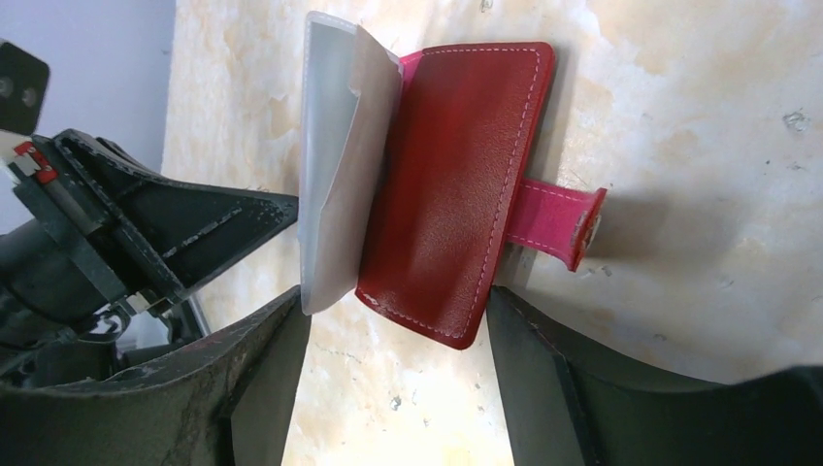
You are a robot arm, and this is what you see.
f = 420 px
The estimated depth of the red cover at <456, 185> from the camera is 14.9 centimeters.
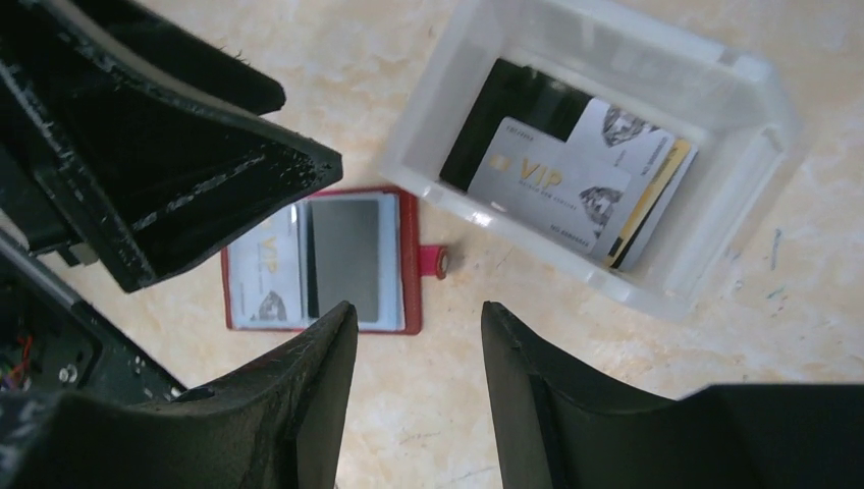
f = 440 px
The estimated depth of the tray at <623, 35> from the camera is 20.1 centimeters.
